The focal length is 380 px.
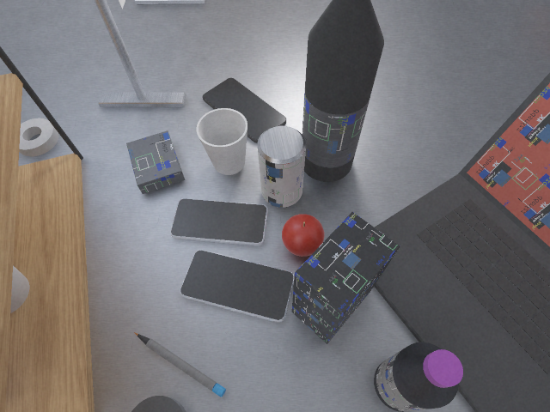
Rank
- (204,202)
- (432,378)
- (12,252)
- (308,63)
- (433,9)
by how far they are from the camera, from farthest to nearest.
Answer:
(433,9), (204,202), (308,63), (12,252), (432,378)

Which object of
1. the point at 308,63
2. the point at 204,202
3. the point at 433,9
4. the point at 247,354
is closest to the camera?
the point at 308,63

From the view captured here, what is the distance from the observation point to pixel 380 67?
2.468 ft

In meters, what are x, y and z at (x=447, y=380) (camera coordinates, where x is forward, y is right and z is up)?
(0.323, 0.148, -0.150)

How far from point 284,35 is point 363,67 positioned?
44.7cm

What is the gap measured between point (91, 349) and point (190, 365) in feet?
0.444

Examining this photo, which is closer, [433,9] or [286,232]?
[286,232]

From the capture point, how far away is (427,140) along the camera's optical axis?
0.656m

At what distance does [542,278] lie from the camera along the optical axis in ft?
1.686

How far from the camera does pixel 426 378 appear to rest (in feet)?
1.118

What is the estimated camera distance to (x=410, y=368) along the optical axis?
0.357 meters

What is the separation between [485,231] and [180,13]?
2.534 ft

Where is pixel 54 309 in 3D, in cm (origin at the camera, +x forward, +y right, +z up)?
(50.3, -29.5, -13.9)

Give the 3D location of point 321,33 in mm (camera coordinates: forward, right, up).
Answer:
(414, 52, 191)

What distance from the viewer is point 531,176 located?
524 mm

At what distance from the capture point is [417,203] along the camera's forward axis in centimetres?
57.8

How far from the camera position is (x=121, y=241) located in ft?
1.866

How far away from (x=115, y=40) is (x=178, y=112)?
0.510 feet

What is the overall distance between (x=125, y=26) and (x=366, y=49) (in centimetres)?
64.8

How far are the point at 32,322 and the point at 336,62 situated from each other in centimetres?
50.4

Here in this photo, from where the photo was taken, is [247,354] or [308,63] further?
[247,354]

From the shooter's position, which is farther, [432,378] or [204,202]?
[204,202]

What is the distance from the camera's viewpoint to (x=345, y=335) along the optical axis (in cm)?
49.4
